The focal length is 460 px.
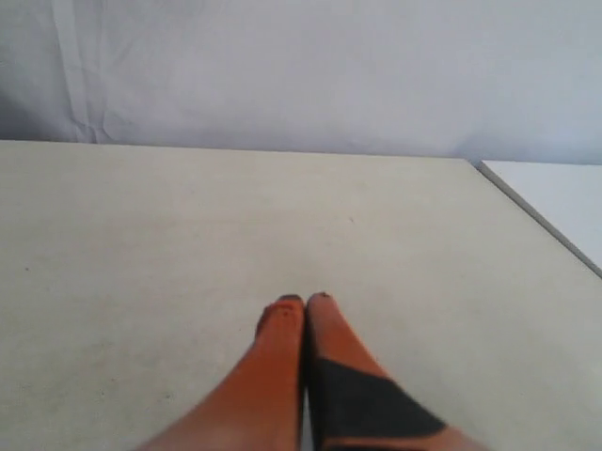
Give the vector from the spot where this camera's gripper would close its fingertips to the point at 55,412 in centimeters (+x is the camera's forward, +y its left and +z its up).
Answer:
(23.4, 18.6, -12.6)

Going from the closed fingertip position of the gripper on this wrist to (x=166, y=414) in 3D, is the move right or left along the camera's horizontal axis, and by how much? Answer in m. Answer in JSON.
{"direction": "left", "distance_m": 0.109}

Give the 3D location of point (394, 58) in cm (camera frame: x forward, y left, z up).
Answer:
(79.0, -16.2, 24.8)

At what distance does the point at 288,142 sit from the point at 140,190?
1.036 feet

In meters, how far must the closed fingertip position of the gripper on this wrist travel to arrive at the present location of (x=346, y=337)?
0.028

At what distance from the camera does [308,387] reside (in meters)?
0.102

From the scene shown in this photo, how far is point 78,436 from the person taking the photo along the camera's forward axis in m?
0.346

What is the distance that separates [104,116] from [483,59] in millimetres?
662

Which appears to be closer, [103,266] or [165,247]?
[103,266]

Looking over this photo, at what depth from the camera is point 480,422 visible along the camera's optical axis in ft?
1.556

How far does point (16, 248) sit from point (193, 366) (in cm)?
21.1

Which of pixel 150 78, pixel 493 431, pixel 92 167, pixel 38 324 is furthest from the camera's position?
pixel 150 78

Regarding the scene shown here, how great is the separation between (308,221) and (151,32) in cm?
32.9

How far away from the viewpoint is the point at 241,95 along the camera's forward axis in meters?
0.730

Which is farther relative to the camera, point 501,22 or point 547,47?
point 547,47

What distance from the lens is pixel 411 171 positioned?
0.894 meters

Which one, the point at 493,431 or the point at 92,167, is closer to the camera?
the point at 493,431

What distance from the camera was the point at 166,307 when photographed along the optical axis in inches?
18.11

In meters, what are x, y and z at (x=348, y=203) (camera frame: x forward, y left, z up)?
(0.725, -0.077, 0.001)

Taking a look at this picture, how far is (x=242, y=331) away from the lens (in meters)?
0.468

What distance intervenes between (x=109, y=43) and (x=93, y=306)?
0.351 m

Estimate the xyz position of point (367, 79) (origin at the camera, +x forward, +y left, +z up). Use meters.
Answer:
(0.799, -0.117, 0.216)

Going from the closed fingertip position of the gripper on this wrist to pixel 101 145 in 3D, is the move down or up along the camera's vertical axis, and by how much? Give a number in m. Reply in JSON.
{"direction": "up", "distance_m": 0.113}

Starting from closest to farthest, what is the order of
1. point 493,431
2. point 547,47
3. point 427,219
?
1. point 493,431
2. point 427,219
3. point 547,47

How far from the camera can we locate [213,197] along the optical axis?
2.047ft

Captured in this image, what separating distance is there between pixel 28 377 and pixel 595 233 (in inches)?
37.44

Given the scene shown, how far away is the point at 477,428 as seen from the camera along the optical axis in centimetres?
46.7
